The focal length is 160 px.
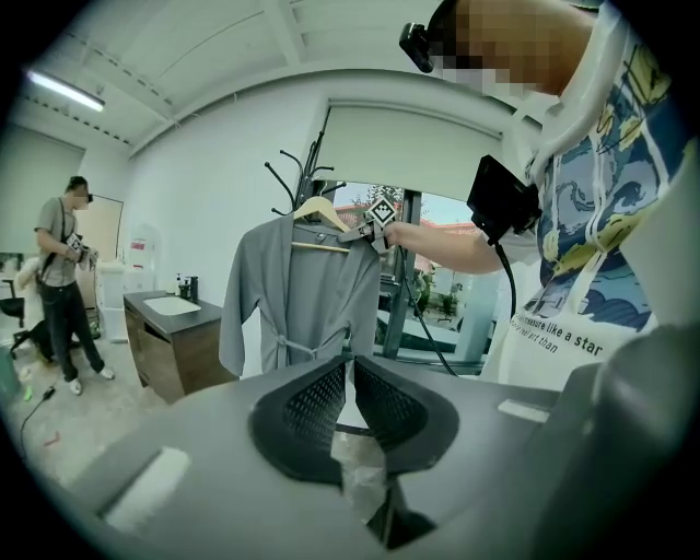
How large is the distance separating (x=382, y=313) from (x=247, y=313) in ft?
2.966

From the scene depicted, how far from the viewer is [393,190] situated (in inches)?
43.94

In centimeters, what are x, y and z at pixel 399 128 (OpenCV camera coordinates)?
(38.6, -118.0, 100.7)

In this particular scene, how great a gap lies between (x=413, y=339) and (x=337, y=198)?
1.237 meters

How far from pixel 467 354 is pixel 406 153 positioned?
1.721m

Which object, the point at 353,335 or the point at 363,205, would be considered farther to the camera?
the point at 363,205

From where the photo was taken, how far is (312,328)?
54.3 centimetres

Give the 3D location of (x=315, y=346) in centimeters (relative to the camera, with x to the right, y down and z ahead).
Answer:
(-12.4, 24.0, 55.1)

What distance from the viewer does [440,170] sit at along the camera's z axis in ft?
3.263

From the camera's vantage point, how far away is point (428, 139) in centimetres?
99.1

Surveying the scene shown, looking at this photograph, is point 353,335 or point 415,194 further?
point 415,194

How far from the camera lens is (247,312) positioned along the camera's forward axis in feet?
1.606

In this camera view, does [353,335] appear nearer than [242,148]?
Yes

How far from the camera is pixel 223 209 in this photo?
0.967m

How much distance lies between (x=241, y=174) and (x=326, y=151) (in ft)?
2.147

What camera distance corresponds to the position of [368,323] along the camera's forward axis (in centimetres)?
54.1

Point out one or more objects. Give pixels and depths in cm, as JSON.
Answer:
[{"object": "robe", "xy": [298, 299], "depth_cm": 53.1}]

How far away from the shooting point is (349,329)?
53.6 cm
